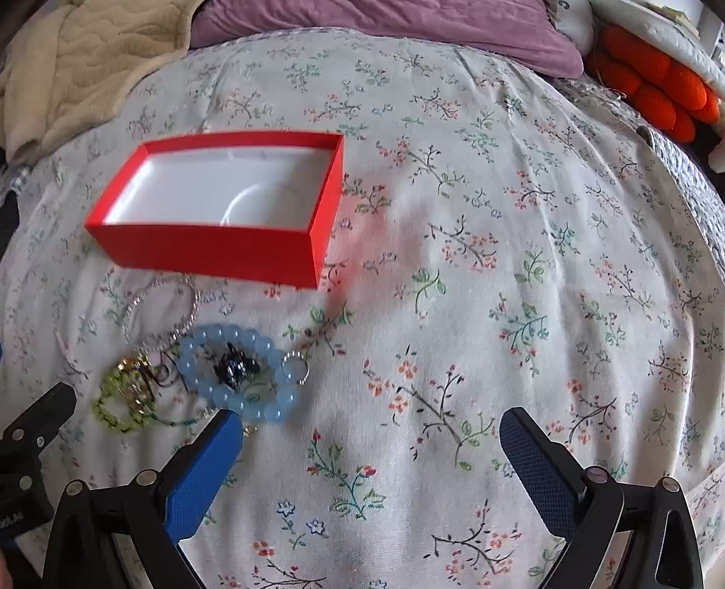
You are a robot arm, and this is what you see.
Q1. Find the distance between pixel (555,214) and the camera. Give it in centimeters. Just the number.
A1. 23.7

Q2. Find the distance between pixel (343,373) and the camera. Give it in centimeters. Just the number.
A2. 16.5

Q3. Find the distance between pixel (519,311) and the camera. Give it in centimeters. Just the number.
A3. 18.9

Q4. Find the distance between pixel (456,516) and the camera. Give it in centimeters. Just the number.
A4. 12.6

